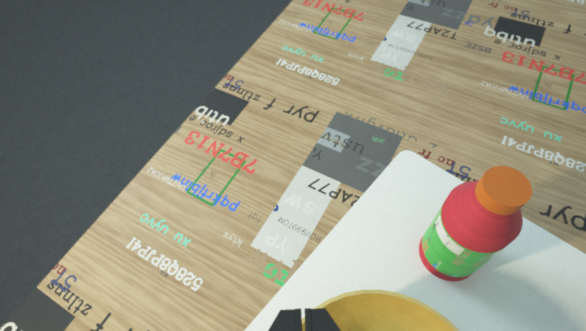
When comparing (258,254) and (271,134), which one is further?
(271,134)

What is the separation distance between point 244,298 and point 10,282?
1245mm

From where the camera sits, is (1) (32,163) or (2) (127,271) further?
(1) (32,163)

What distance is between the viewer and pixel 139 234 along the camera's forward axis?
382 mm

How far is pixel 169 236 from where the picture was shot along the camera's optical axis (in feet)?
1.24

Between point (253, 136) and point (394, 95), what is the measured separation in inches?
7.25

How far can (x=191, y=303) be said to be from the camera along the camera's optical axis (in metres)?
0.34

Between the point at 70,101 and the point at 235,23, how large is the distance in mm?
840

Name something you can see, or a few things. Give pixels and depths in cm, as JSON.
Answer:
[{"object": "bottle", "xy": [475, 223], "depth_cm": 25.3}]

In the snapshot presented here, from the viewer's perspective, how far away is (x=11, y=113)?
5.248 ft

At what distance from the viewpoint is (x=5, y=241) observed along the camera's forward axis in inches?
49.94

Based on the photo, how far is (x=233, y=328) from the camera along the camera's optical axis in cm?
32.7

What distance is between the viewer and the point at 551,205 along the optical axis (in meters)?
0.37

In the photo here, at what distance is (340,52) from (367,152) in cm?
17.2

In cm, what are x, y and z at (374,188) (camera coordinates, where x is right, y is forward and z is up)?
(8.8, 39.1, -2.5)

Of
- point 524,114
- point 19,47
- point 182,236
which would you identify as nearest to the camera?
point 182,236

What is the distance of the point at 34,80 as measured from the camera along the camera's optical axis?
5.593 feet

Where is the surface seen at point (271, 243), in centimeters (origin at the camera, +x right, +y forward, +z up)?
(-2.2, 36.7, -7.8)
